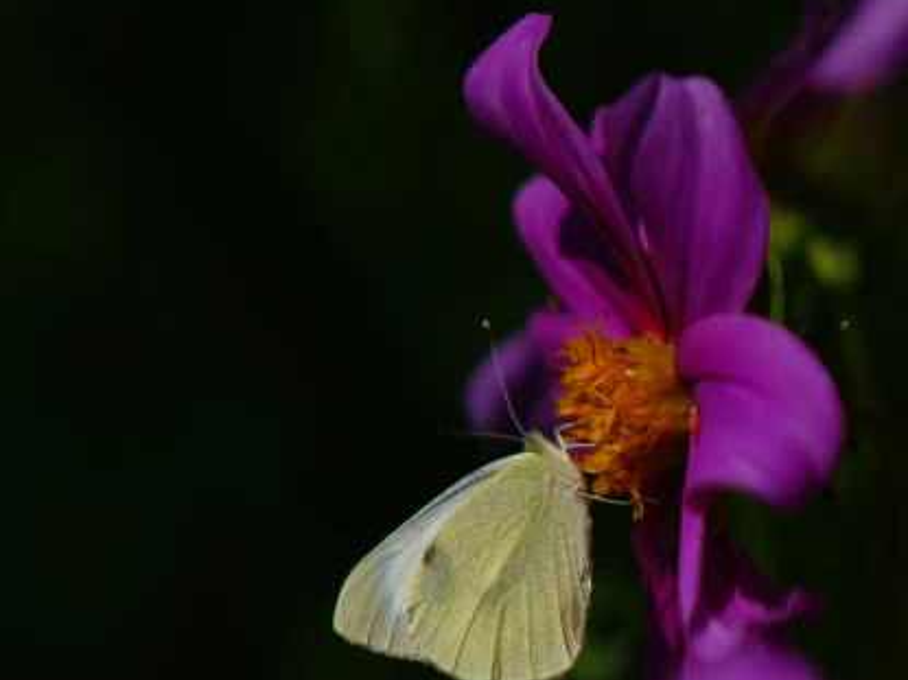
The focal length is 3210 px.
Would the pale yellow butterfly at (484, 576) make it through a 1 cm-wide passage? Return a boolean.
false

How long is the purple flower at (653, 300) from one end to the other in centimetres?
close to 5.7 cm

